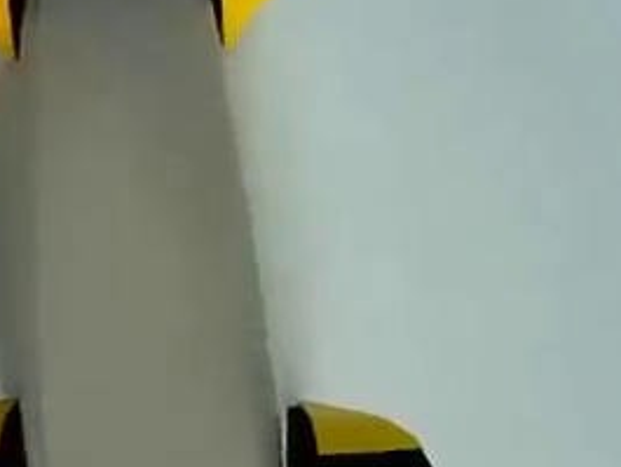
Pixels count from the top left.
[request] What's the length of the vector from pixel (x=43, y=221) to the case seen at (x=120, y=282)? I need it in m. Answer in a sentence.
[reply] My estimate is 0.02 meters.
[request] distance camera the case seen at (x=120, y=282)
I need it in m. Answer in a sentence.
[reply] It's 0.10 meters away.
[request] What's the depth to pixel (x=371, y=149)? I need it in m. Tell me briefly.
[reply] Close to 0.16 meters.
